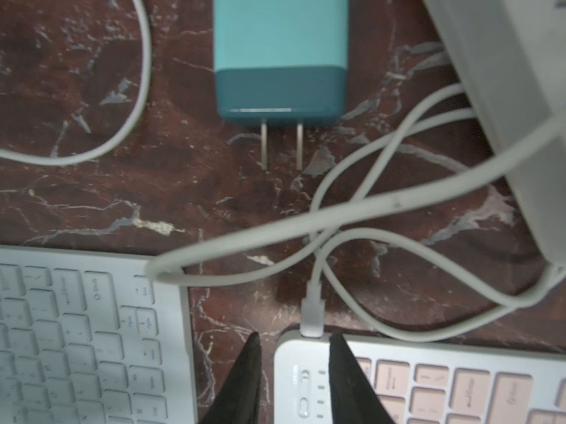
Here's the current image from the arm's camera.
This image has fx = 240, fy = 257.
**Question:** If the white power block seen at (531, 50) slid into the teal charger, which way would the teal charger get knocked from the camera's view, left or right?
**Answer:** left

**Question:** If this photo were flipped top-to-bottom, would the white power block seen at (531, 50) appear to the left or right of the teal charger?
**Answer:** right

